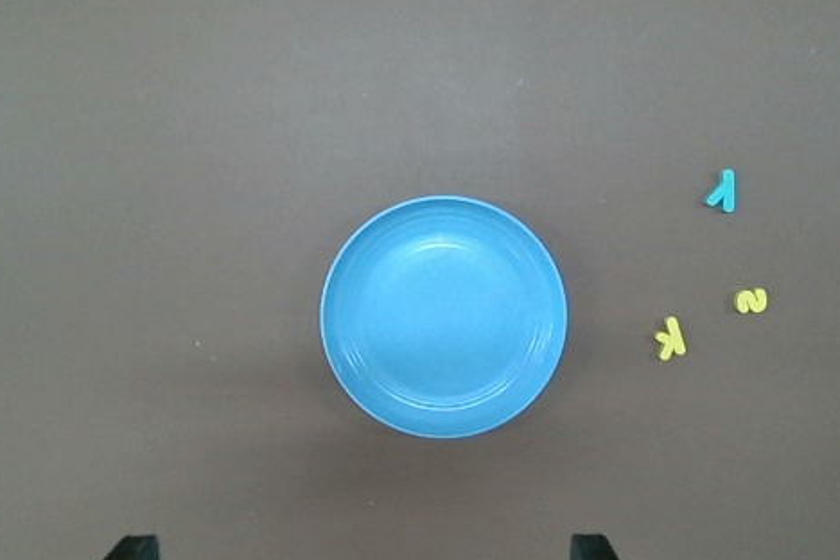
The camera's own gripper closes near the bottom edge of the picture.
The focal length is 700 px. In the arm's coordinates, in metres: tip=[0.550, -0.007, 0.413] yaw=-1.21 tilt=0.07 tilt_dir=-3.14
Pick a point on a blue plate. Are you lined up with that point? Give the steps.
Blue plate: pixel (444, 297)
Where the gripper would land: (410, 287)
Error right in the picture ≈ 0.028 m
Error up in the picture ≈ -0.008 m
Picture right, in the arm's axes = (cos(yaw), sin(yaw)) = (cos(-1.21), sin(-1.21)) = (0.353, -0.936)
Picture up, in the arm's axes = (-sin(yaw), cos(yaw)) = (0.936, 0.353)
Move = error right × picture right + error up × picture up = 0.028 × (0.353, -0.936) + (-0.008) × (0.936, 0.353) = (0.002, -0.029) m
Goal = tip + move = (0.550, -0.007) + (0.002, -0.029) = (0.552, -0.036) m
Length of the move = √(0.002² + (-0.029)²) = 0.029 m
Lined up (within 0.02 m)? 0.029 ≥ 0.02, so no
